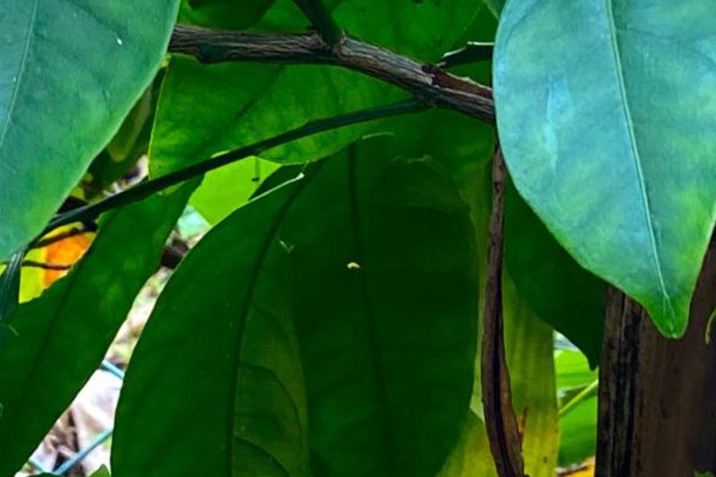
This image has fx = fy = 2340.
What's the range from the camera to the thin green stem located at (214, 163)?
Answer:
approximately 55.3 cm
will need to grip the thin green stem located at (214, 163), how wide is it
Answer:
approximately 0.3 cm
